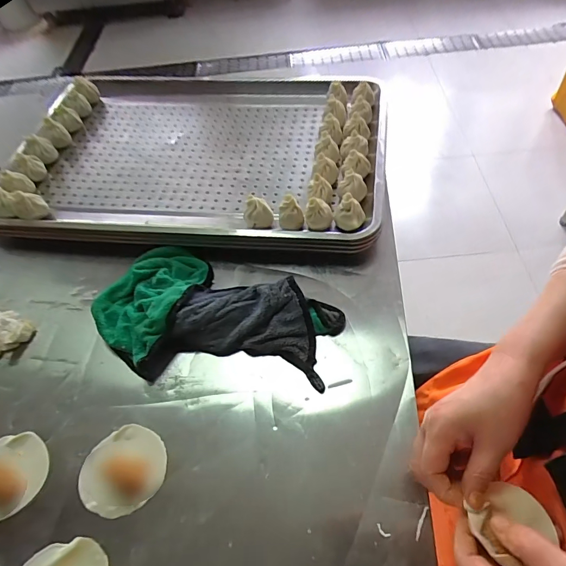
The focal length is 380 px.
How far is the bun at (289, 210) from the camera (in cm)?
50.7
